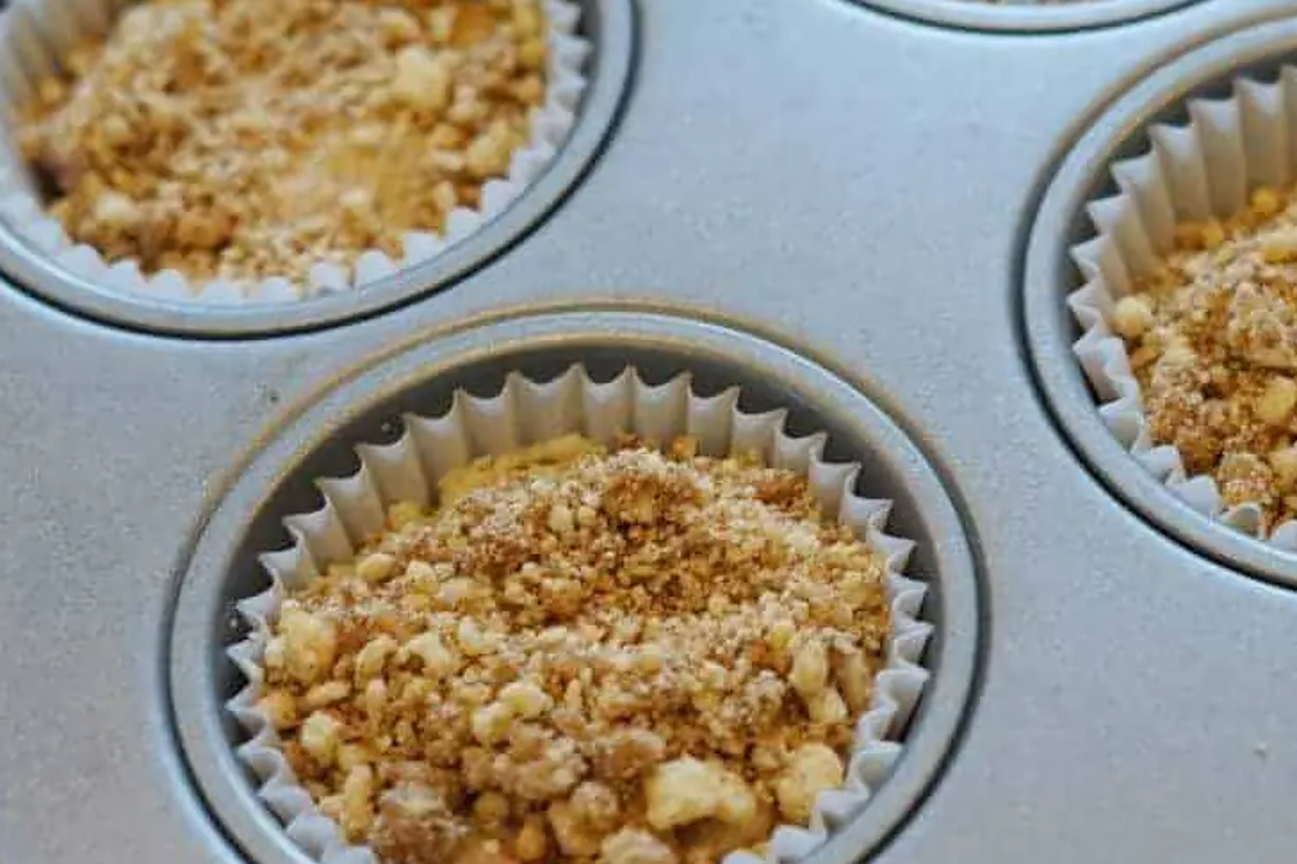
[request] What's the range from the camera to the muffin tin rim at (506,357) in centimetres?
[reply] It's roughly 37.0 centimetres from the lens.
